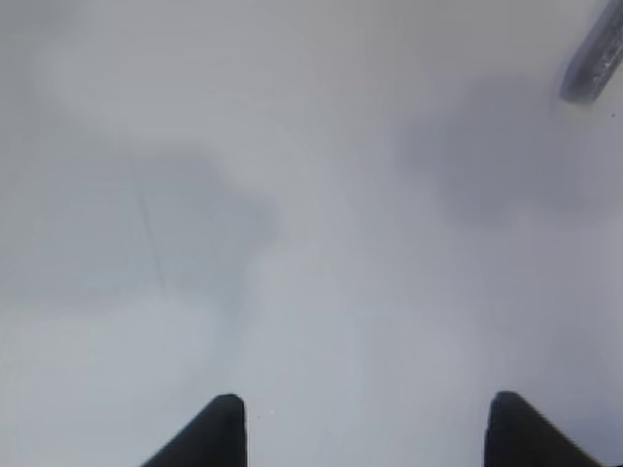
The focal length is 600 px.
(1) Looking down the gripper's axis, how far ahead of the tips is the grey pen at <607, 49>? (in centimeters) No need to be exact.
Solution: About 19 centimetres
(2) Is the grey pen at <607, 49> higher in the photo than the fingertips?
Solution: Yes
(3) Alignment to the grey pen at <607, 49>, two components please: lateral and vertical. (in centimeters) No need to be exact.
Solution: 11 centimetres right / 7 centimetres up
